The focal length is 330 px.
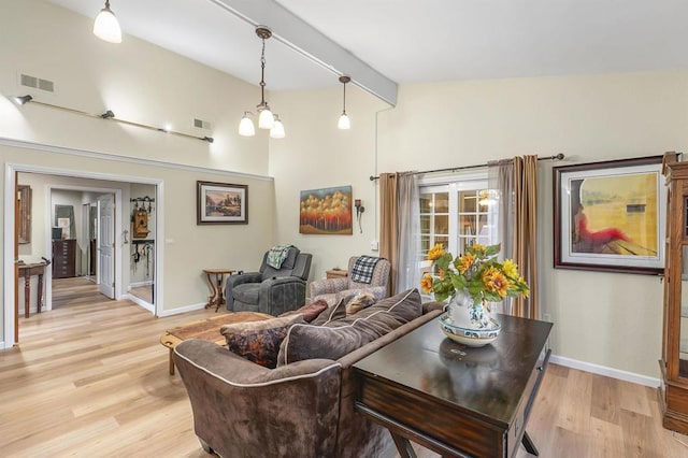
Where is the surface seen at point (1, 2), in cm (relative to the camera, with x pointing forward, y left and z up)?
(365, 383, 253)

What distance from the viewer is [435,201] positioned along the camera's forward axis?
14.2 feet

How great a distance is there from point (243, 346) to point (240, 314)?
78.4 inches

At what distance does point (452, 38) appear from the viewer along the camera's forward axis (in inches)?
112

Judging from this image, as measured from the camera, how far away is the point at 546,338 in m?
1.82

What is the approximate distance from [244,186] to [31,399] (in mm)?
4019

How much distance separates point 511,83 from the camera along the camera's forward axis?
12.0 ft

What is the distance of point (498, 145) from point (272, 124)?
100.0 inches

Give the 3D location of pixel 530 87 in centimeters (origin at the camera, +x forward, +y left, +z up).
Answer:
(353, -202, 153)

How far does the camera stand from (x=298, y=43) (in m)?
2.97

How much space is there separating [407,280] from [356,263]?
75cm

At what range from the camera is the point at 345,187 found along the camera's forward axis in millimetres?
5207

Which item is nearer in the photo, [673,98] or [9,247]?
[673,98]

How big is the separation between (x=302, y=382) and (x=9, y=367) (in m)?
3.70

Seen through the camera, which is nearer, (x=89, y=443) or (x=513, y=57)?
(x=89, y=443)

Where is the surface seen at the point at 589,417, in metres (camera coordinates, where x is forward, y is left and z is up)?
(2.46, -1.85, -1.42)

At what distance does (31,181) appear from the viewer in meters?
5.88

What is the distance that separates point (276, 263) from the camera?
215 inches

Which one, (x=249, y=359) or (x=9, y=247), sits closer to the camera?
(x=249, y=359)

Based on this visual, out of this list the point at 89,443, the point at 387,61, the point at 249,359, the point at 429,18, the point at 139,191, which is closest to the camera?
the point at 249,359

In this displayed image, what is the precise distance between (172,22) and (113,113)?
150cm

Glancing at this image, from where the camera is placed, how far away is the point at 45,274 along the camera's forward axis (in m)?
5.18

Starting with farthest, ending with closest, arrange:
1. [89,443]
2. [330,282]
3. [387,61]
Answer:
1. [330,282]
2. [387,61]
3. [89,443]
